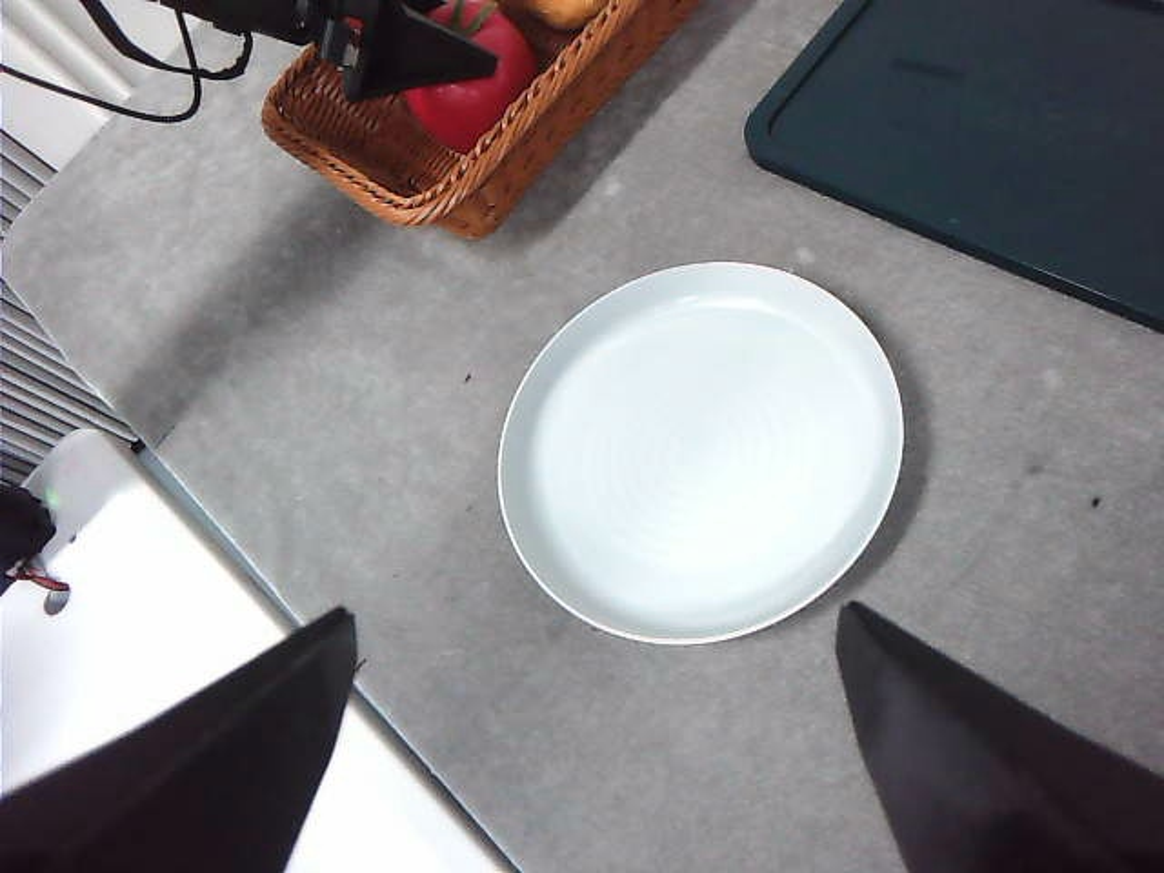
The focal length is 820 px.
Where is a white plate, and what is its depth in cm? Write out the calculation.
Position in the image: (701, 455)
Opposite edges: (499, 453), (903, 453)
Apparent size = 903 - 499 = 404 px
Real size ≈ 18.5 cm
Depth = focal length · real size / apparent size = 820 · 18.5 / 404 = 37.5 cm
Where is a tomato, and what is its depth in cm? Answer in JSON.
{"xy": [462, 102], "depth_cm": 46.7}
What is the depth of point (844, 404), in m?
0.36
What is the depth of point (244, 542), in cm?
46.1
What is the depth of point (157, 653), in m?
0.45
